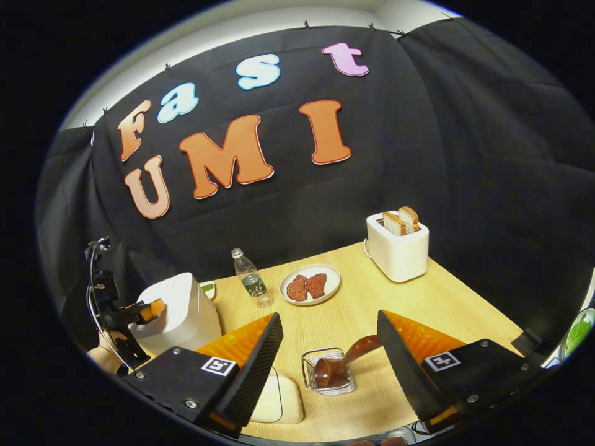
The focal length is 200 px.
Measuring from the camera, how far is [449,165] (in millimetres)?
672

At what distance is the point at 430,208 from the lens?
0.806m

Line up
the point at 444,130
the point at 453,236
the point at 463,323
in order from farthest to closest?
the point at 453,236, the point at 444,130, the point at 463,323

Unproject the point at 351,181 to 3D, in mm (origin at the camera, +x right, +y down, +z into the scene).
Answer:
(214, -192, 776)

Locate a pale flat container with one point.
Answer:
[281, 400]

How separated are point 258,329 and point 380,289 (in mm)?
464

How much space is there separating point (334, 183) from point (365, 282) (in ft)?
1.491

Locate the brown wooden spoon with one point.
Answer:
[345, 362]

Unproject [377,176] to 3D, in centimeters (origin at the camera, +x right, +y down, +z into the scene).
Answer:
(33.1, -22.3, 77.0)

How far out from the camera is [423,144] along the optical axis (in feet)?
2.323

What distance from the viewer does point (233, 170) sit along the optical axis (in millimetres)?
745

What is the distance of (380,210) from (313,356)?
27.75 inches

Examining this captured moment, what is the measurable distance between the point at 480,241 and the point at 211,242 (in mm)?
1189

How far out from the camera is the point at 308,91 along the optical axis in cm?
64.5

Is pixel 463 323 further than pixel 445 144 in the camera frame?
No

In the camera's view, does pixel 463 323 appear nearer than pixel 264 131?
Yes

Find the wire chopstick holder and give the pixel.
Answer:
(328,380)

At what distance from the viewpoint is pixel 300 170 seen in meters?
0.757

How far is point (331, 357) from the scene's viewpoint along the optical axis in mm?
321

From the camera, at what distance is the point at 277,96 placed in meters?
0.649
